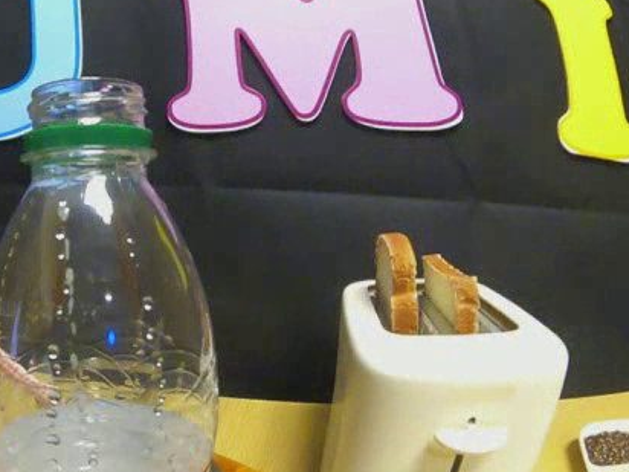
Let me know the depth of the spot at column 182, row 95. Around 52.5 centimeters
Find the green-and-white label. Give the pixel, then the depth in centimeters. No green-and-white label visible
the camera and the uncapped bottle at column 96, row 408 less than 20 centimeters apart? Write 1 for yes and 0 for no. 1
